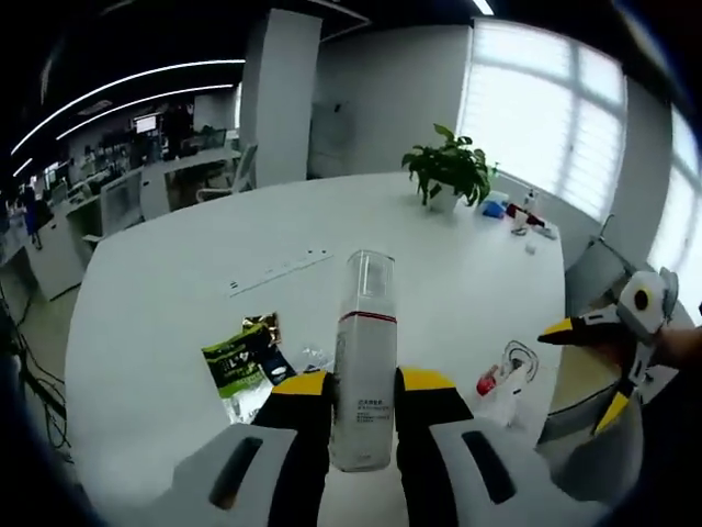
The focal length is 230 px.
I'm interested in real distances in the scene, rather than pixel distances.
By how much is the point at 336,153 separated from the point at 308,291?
3190mm

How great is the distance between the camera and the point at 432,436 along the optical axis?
0.052 metres

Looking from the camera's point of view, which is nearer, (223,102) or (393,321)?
(393,321)

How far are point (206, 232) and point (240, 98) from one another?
9.420 ft

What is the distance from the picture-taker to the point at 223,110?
4086 millimetres

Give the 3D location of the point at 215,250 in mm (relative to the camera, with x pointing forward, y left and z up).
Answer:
(519, 361, 33)

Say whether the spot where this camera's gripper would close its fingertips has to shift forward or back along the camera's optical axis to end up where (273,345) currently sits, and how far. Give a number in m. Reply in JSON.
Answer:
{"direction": "forward", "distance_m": 0.198}

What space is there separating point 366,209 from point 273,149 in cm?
228.3

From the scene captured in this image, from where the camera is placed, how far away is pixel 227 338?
1.056 feet

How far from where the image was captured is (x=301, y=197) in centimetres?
88.8

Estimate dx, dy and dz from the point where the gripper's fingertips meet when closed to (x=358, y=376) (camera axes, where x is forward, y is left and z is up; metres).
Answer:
(-0.028, -0.003, 0.000)

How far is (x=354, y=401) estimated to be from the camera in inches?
3.58

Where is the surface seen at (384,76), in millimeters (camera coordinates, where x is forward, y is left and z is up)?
(2172, -350, 2315)

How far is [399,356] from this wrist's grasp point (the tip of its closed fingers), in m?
0.246

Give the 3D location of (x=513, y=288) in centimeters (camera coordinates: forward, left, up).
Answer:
(52.2, -42.6, -6.6)

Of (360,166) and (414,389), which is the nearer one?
(414,389)

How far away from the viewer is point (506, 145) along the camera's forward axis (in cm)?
168.4

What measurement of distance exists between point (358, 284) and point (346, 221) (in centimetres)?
62.6

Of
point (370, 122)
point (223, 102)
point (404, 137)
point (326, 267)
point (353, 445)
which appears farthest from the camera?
point (223, 102)

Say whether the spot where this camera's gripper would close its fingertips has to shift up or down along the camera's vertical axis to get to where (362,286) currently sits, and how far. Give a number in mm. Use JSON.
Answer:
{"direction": "up", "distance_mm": 39}

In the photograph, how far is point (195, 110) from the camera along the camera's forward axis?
3.638 meters

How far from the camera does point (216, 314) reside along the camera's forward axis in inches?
14.11

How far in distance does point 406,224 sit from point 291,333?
0.550 metres

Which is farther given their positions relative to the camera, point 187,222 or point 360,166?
point 360,166

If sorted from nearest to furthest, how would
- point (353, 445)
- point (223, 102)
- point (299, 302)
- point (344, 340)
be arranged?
1. point (353, 445)
2. point (344, 340)
3. point (299, 302)
4. point (223, 102)

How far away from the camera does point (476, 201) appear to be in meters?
1.190

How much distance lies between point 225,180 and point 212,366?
9.807ft
